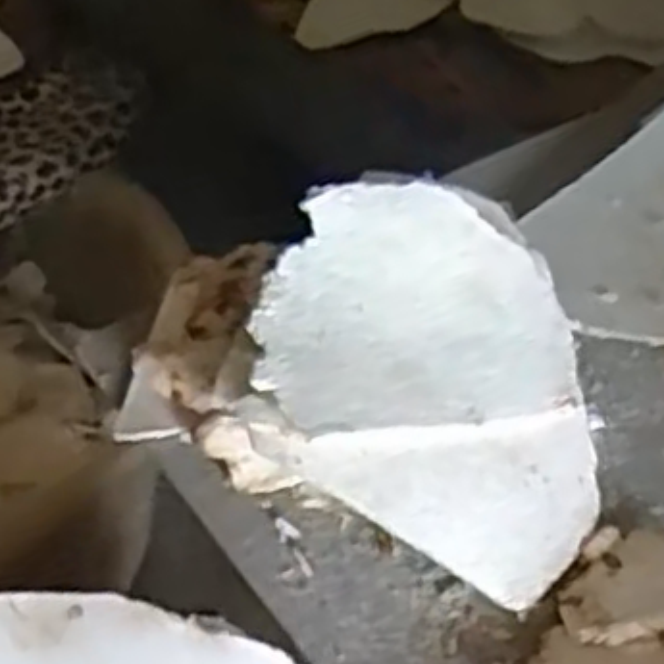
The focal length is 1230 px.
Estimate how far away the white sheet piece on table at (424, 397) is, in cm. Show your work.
Edges: (470, 193), (470, 587)
True size ≈ 15.4 cm
Size in pixels = 587 - 193 = 394 px
Depth = focal length × true size / size in pixels = 1230 × 15.4 / 394 = 48.1 cm
